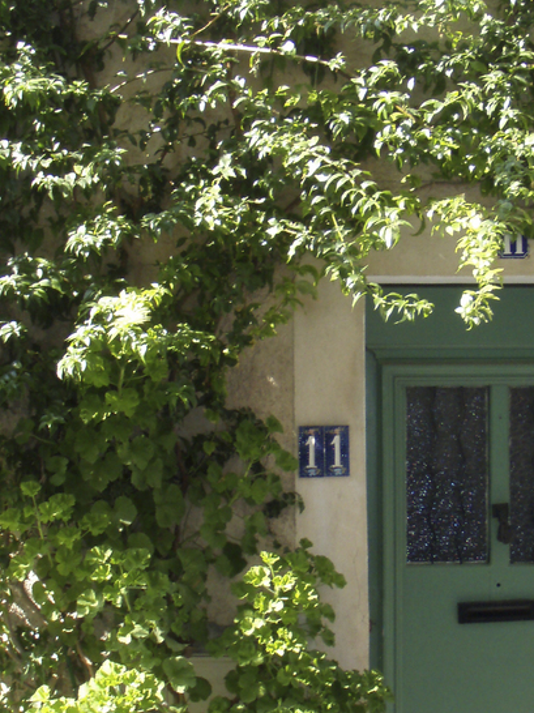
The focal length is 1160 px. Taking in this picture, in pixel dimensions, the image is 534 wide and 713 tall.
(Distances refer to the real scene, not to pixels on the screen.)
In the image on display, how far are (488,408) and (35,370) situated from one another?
174cm

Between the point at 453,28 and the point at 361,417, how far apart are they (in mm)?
1475

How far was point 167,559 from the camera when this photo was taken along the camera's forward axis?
158 inches

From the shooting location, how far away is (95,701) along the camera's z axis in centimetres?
358

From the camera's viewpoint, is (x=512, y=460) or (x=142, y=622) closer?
(x=142, y=622)

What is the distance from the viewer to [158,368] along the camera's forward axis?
12.1ft

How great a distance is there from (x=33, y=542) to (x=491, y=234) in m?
1.79

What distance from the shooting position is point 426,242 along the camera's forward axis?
4.22 meters

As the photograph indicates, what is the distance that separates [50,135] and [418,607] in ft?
7.25

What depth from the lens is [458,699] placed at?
4.43 meters

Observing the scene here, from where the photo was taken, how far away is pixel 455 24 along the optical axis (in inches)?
170

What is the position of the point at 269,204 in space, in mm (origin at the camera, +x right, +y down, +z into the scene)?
(11, -515, 3982)

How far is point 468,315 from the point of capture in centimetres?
351

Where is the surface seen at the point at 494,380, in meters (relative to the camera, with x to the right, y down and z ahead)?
(0.89, 0.10, 4.50)

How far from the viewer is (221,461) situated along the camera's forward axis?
4145mm

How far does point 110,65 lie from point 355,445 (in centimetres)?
166

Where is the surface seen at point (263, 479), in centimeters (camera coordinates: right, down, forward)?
(-1, 43, 402)

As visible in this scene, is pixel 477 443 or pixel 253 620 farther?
pixel 477 443

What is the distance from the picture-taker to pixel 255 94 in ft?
13.1

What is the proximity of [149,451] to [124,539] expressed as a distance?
1.05 feet
